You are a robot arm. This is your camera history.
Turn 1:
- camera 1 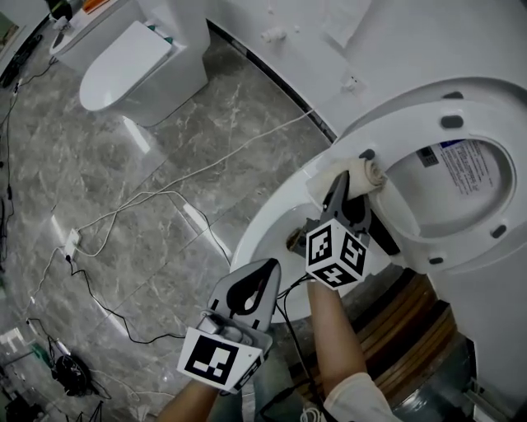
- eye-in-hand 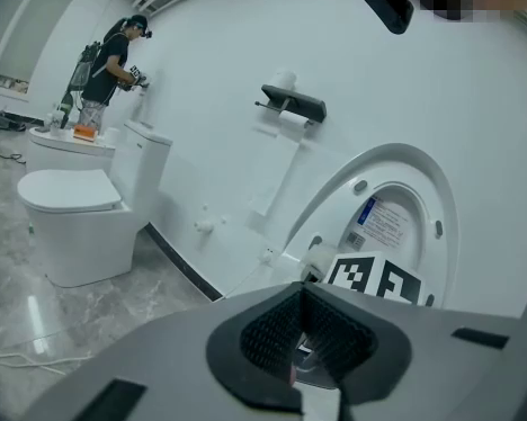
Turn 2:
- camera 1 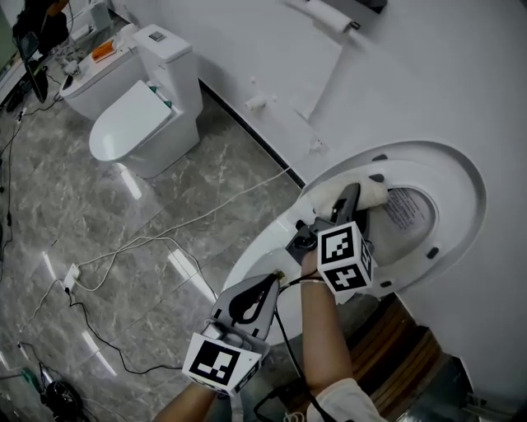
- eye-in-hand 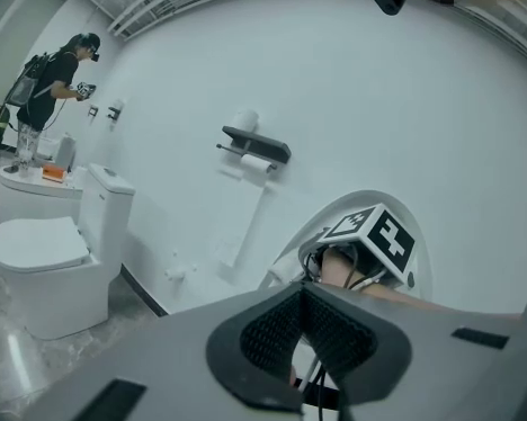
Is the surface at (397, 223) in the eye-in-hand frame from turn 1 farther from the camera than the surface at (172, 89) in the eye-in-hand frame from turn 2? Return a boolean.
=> False
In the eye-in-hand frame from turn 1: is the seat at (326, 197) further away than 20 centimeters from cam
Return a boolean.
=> True
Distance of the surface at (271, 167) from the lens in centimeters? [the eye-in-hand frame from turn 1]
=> 65.0 centimeters
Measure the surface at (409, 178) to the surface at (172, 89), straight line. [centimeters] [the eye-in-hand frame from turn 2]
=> 147.5 centimeters
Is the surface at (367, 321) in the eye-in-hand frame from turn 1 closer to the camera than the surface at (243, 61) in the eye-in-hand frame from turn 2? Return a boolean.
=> True
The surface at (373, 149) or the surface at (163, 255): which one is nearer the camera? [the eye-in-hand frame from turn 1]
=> The surface at (373, 149)
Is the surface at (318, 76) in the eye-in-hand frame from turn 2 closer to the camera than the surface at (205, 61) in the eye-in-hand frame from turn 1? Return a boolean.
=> True
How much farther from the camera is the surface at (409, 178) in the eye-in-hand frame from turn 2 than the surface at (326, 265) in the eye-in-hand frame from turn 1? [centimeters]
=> 18.7 centimeters
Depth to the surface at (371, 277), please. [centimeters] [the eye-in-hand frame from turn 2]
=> 13.9 centimeters
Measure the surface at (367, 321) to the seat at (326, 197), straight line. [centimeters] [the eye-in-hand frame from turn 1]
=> 33.7 centimeters
